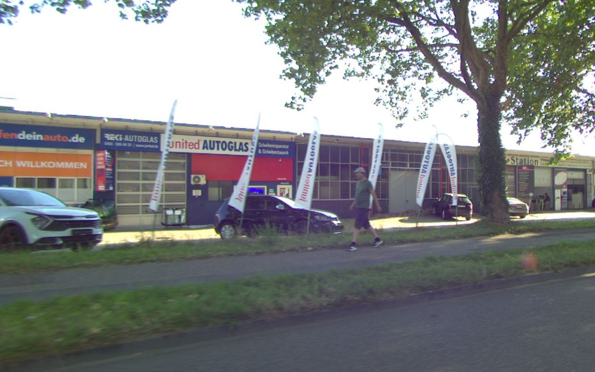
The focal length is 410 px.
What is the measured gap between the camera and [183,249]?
811cm

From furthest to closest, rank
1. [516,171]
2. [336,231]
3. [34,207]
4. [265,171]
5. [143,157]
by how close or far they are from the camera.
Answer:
1. [516,171]
2. [143,157]
3. [265,171]
4. [336,231]
5. [34,207]

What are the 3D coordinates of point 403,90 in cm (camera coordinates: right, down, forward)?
(481, -419, 1844)

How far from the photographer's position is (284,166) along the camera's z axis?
26.0 metres

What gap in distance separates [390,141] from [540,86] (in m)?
12.0

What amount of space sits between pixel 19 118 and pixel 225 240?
640 inches

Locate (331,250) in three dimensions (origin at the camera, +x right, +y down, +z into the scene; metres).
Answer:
(0.69, 1.23, 8.25)

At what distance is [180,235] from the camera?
9.90m

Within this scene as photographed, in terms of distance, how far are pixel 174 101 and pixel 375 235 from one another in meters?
5.72

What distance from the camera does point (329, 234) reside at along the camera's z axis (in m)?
9.93

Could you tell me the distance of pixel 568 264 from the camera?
7687 millimetres

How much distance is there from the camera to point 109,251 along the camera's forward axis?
788cm

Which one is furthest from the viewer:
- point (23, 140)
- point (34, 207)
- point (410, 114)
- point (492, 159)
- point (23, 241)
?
point (23, 140)

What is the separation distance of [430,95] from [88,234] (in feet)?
48.0

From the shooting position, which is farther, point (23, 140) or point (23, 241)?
point (23, 140)

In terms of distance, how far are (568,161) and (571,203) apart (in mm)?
5379

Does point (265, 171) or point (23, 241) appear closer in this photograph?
point (23, 241)

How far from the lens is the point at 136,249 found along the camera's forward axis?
26.3 feet

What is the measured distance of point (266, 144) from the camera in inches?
998

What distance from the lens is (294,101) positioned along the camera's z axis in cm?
1255

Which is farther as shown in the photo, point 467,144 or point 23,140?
point 467,144

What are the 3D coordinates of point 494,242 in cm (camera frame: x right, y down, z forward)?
(448, 124, 907)

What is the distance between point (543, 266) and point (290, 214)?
7.05 metres
